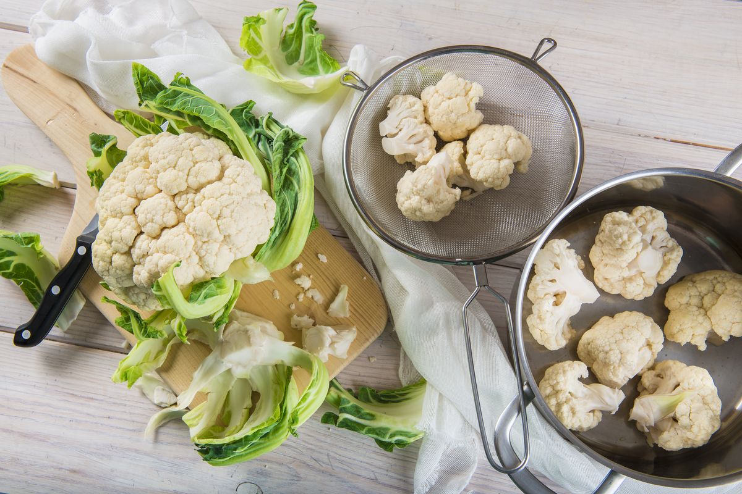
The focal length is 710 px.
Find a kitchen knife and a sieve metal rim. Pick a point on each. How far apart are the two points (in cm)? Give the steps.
Kitchen knife: pixel (59, 290), depth: about 57.9 cm
Sieve metal rim: pixel (454, 50), depth: about 59.4 cm
Gap across the image: about 38.3 cm
Depth gap = 59.4 - 57.9 = 1.5 cm
Straight-line distance = sqrt(gap across the image^2 + depth gap^2) = sqrt(38.3^2 + 1.5^2) = 38.3 cm
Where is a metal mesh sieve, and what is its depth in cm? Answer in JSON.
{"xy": [490, 210], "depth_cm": 60.7}
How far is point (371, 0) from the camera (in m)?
0.627
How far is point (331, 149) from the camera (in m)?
0.601
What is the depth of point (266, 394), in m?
0.582
